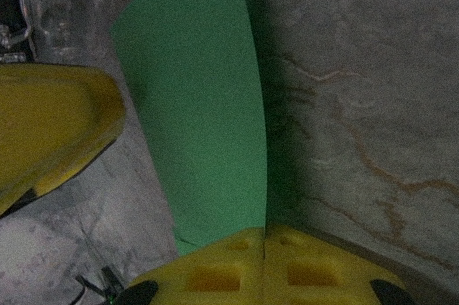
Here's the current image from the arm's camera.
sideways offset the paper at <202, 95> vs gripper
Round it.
left 2 centimeters
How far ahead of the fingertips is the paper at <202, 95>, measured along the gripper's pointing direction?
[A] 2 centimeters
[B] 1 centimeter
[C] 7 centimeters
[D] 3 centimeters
D
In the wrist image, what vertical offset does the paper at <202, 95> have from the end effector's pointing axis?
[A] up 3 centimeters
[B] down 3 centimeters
A
